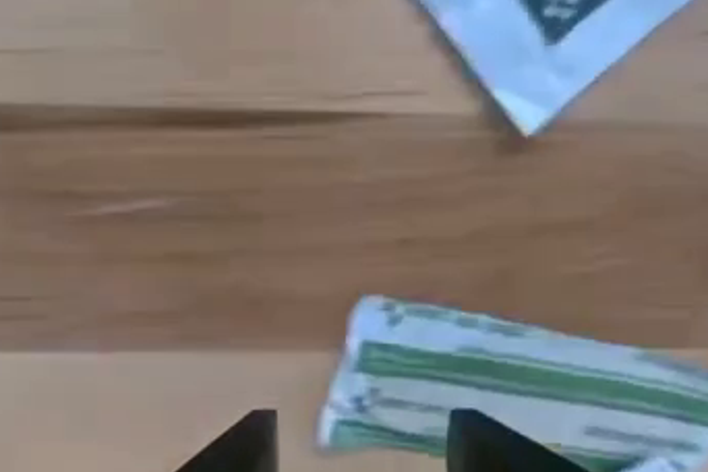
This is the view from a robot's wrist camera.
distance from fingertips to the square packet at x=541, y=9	6.8 cm.
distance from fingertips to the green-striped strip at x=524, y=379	4.0 cm.
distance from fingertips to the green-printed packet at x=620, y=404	6.1 cm.
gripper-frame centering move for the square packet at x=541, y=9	Right by 2.2 cm; up by 6.4 cm.
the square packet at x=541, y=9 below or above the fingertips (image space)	Above.
